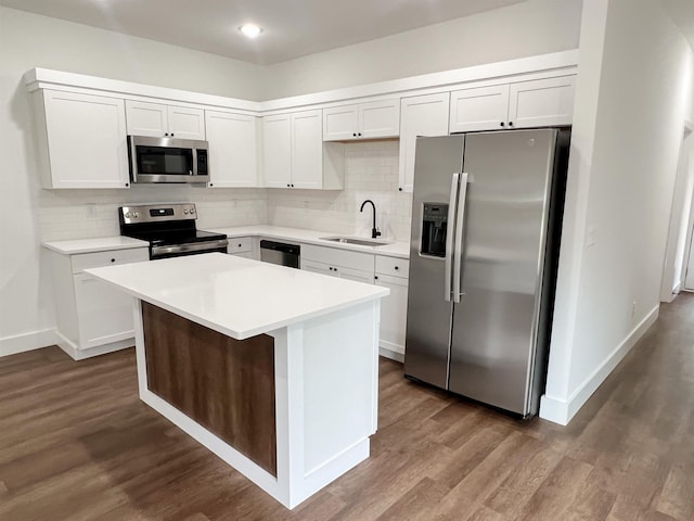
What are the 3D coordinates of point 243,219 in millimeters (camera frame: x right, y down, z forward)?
(-1227, -482, 5410)

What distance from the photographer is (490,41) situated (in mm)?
3598

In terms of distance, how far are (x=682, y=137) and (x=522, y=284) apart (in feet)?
10.7

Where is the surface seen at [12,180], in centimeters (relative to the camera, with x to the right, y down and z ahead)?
(-273, -65, 373)

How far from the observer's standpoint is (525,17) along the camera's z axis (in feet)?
11.1

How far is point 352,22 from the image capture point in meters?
3.86

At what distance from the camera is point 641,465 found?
241cm

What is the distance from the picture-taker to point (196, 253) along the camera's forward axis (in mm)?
4234

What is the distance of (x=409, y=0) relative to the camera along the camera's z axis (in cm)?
339

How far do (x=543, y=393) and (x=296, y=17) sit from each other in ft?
11.2

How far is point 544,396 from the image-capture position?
9.45 ft

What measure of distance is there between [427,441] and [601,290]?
5.13 ft

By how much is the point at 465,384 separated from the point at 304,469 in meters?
1.35

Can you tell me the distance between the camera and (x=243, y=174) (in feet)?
16.2

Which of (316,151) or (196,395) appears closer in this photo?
(196,395)

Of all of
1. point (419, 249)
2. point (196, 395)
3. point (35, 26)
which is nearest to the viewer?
point (196, 395)

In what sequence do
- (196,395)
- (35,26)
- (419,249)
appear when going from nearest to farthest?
(196,395) < (419,249) < (35,26)

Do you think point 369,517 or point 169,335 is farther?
point 169,335

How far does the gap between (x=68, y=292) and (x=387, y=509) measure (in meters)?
3.05

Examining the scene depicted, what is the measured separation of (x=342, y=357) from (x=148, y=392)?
153cm

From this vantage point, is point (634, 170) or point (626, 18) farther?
point (634, 170)

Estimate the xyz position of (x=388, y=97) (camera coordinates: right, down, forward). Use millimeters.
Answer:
(351, -1374, 3844)

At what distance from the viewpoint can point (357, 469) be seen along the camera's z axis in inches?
92.5
